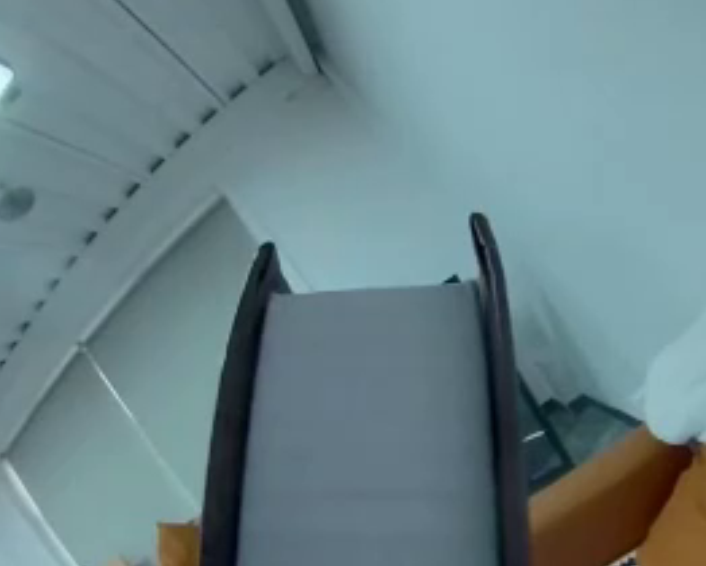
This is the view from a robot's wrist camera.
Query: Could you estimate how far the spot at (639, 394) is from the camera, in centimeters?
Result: Roughly 64.4 cm from the viewpoint.
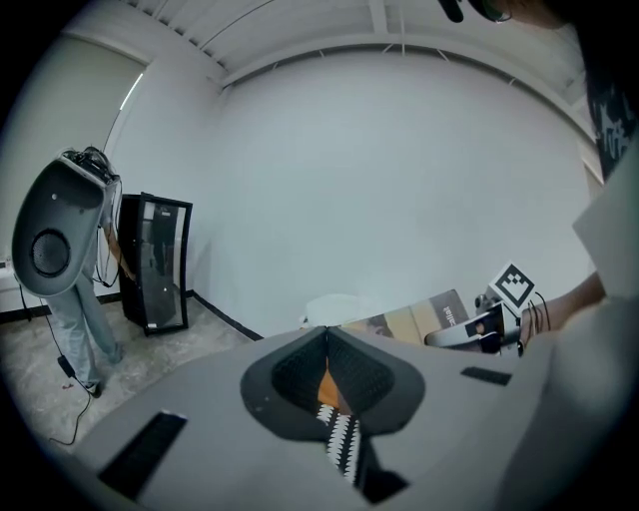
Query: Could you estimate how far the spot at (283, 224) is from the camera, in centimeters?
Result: Roughly 97.0 cm from the viewpoint.
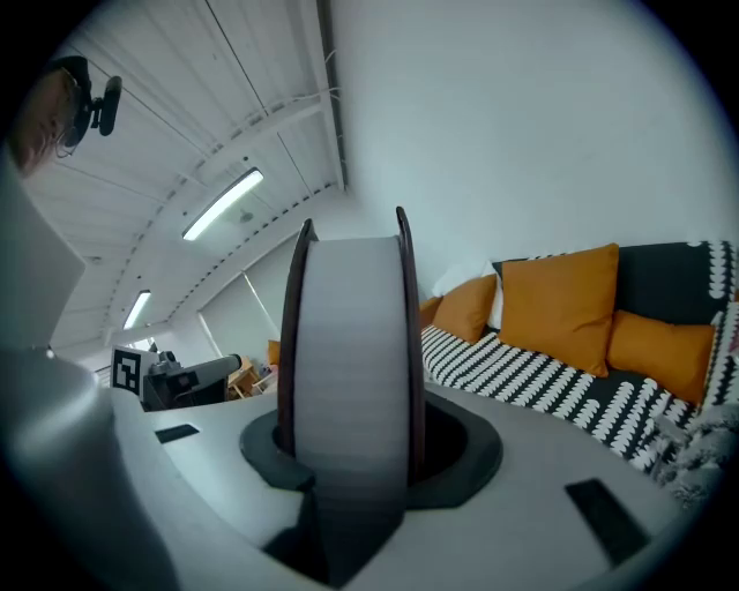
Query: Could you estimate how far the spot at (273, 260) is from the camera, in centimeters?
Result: Roughly 334.2 cm from the viewpoint.
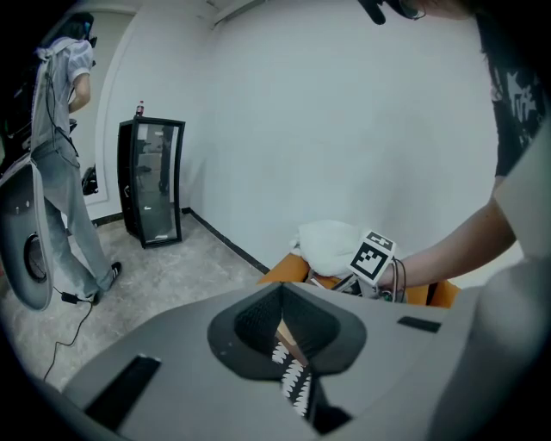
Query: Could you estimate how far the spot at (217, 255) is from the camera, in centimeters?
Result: Roughly 109.9 cm from the viewpoint.
